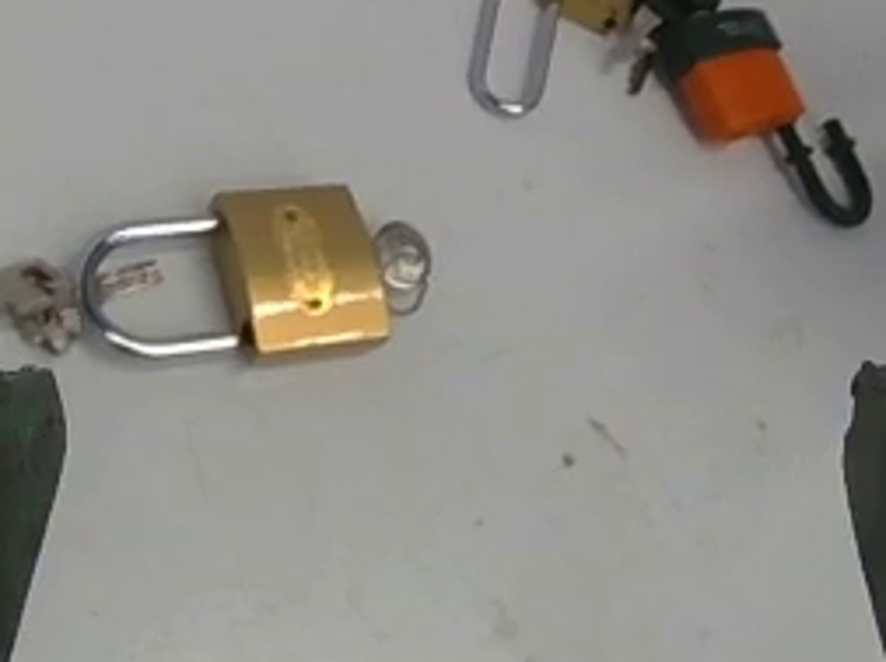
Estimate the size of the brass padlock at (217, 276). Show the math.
Actual size ~ 10.0 cm
Endpoints: (80, 284), (430, 265)
Apparent size = sqrt((430 - 80)**2 + (284 - 265)**2) = 351 px
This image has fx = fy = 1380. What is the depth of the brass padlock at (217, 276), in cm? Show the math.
Distance = focal length * actual size / apparent size = 1380 * 10.0 / 351 = 39.3 cm
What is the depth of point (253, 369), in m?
0.364
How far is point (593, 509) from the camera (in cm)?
38.6
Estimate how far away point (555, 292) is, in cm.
41.7
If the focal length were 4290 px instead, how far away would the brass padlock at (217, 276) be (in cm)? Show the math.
Distance = focal length * actual size / apparent size = 4290 * 10.0 / 351 = 122.2 cm
